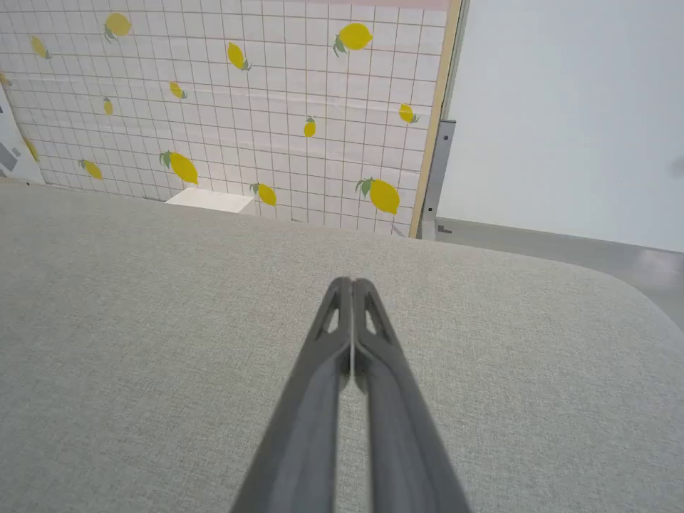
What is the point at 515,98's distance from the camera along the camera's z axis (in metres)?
0.83

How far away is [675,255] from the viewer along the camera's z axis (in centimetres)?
93.4

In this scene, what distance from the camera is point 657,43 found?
2.338 ft

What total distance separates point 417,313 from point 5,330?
0.34 m

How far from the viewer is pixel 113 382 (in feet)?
0.79

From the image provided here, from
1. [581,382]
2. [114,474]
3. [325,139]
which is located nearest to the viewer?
[114,474]

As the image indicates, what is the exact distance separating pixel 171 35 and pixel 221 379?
2.707 ft

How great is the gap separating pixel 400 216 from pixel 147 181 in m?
0.72

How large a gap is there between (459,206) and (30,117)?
4.085 ft

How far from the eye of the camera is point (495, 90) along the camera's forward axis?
2.716 ft

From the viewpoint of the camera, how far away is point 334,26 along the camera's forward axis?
26.87 inches

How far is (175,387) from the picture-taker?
0.24 m

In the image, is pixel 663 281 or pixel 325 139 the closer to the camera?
pixel 325 139

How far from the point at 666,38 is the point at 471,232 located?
0.59 m

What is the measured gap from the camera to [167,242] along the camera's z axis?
387mm

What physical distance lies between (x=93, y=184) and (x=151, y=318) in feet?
3.25

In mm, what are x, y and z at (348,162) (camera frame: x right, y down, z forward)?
(16, -219, 825)

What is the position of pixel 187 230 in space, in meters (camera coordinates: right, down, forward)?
(-0.181, -0.030, 0.411)

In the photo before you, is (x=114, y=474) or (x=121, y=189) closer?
(x=114, y=474)

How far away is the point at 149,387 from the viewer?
24.0 cm

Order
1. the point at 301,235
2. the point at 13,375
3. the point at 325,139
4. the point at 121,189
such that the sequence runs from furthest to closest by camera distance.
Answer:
the point at 121,189, the point at 325,139, the point at 301,235, the point at 13,375

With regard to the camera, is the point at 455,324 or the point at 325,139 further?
the point at 325,139

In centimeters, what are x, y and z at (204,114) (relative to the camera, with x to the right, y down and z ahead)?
(-33.1, -34.4, 84.4)
